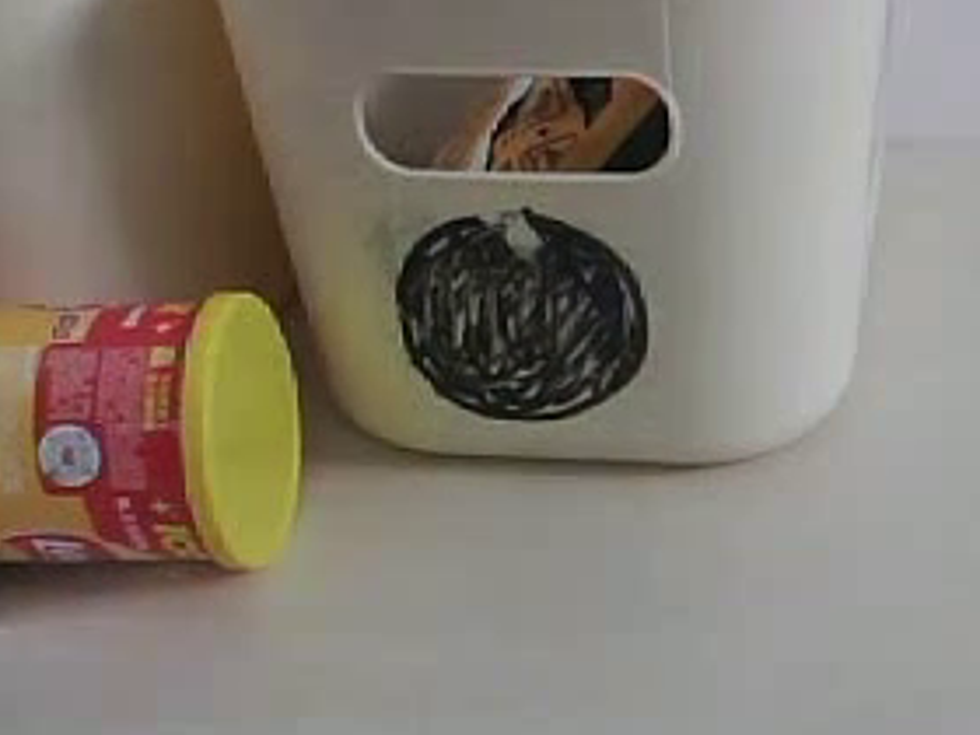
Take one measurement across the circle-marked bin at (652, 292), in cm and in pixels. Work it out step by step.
Actual span ≈ 16.1 cm
Opposite edges: (253, 115), (876, 115)
Span in the image = 876 − 253 = 623 px
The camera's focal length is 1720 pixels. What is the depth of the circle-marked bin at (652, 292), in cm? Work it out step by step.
Depth = focal length × actual span / span in the image = 1720 × 16.1 / 623 = 44.4 cm
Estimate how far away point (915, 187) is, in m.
0.632
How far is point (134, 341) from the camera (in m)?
0.426
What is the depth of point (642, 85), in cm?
43.5
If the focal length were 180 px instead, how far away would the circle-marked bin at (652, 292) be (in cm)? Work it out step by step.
Depth = focal length × actual span / span in the image = 180 × 16.1 / 623 = 4.7 cm
